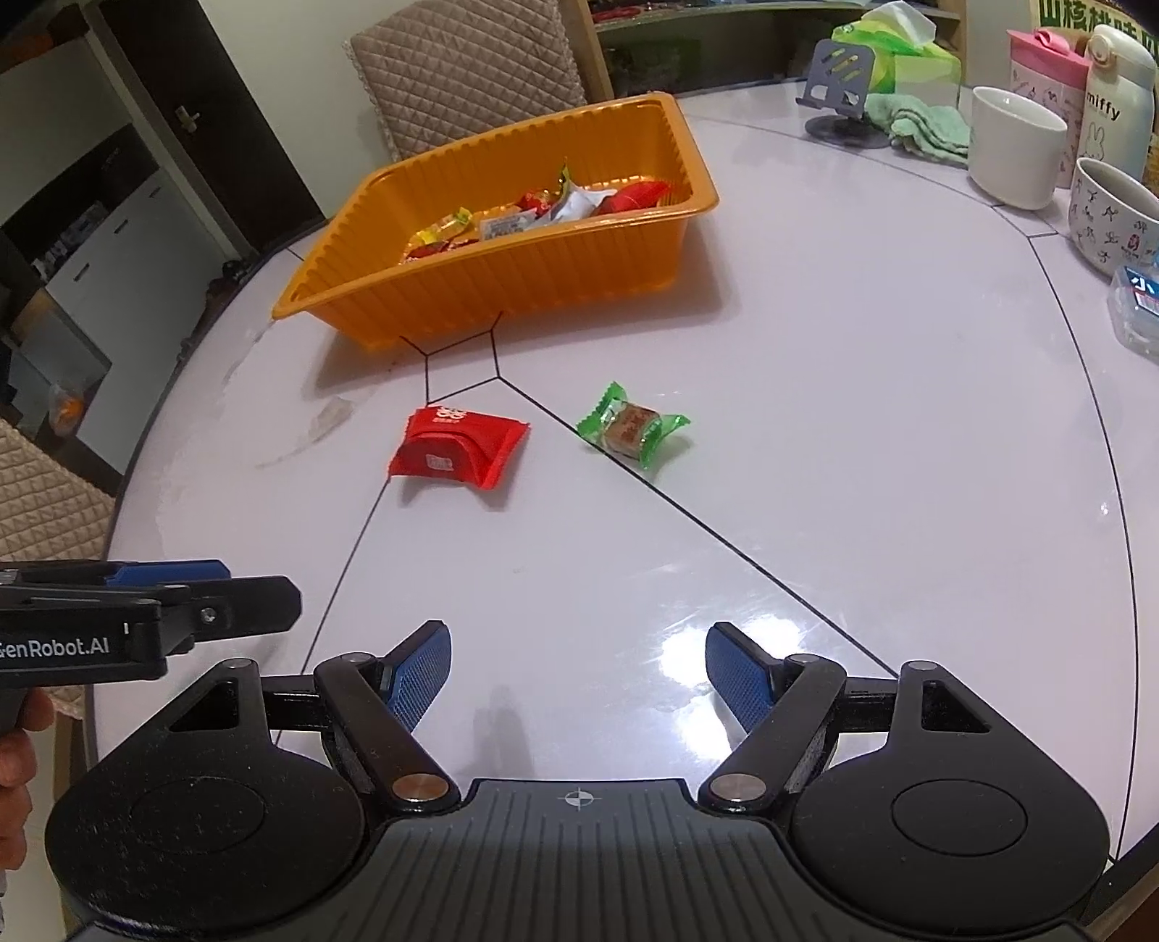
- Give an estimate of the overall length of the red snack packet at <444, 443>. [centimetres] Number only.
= 5.2
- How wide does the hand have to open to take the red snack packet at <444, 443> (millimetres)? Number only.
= 33
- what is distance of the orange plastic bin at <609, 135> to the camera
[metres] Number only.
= 0.362
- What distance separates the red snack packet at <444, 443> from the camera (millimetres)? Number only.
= 247
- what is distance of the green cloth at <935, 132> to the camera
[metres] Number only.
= 0.311
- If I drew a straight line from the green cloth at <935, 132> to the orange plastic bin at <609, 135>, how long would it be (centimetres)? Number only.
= 29.2
